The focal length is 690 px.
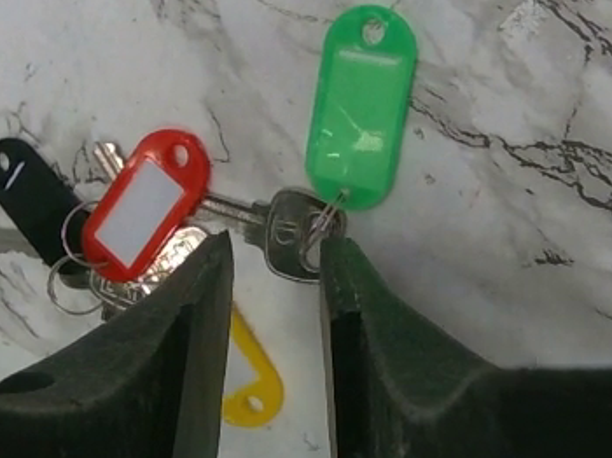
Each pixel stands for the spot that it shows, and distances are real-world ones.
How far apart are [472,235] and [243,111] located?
0.212 feet

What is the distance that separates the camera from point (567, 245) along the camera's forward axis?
0.153 metres

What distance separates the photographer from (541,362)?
0.533ft

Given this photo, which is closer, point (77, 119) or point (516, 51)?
point (516, 51)

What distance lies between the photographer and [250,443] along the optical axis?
20.2 cm

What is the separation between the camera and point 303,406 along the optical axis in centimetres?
19.2

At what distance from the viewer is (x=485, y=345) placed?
167 millimetres

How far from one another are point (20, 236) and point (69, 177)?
3.0 centimetres

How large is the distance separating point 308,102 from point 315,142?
0.43 inches

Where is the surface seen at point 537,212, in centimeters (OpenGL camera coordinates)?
(5.2, 0.4, -15.3)

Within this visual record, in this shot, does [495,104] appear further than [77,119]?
No

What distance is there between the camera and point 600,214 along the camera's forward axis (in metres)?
0.148

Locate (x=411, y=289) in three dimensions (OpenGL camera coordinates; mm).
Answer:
(26, -14, -170)

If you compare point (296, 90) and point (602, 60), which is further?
point (296, 90)

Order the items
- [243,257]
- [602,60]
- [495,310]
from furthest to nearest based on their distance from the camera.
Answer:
[243,257] → [495,310] → [602,60]

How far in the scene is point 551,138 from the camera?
0.148 m

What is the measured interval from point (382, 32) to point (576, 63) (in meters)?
0.042

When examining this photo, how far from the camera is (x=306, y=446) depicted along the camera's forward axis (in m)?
0.195

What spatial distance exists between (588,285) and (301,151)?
7.3 cm

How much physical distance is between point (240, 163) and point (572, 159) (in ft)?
0.266

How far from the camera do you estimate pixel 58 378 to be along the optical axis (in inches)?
2.99

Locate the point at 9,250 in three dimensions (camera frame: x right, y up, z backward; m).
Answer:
(-0.094, -0.007, -0.220)

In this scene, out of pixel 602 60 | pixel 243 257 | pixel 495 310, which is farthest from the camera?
pixel 243 257
